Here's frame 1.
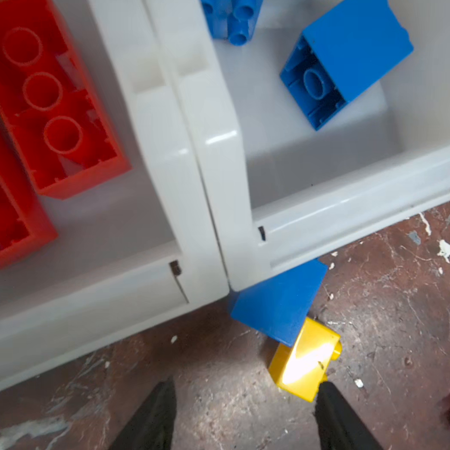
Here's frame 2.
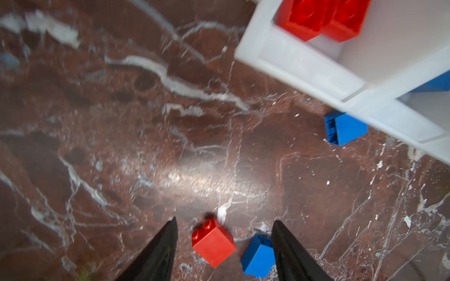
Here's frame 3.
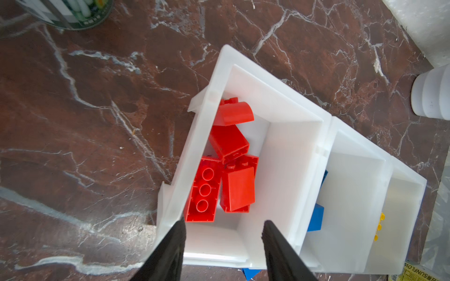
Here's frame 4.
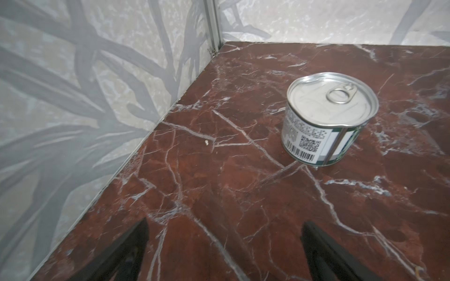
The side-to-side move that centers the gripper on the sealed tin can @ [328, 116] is 9.6 cm right.
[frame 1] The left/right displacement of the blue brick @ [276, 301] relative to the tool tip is 1.5 cm right.
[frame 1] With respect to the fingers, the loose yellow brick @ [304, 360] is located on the right.
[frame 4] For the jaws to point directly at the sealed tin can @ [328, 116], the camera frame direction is up.
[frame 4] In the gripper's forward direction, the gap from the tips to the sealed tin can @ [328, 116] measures 7.3 cm.
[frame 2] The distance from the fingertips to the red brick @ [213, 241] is 8.6 cm.
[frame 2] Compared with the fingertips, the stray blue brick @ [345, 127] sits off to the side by 13.2 cm right.
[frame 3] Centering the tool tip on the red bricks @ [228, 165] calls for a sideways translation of 0.7 cm right.
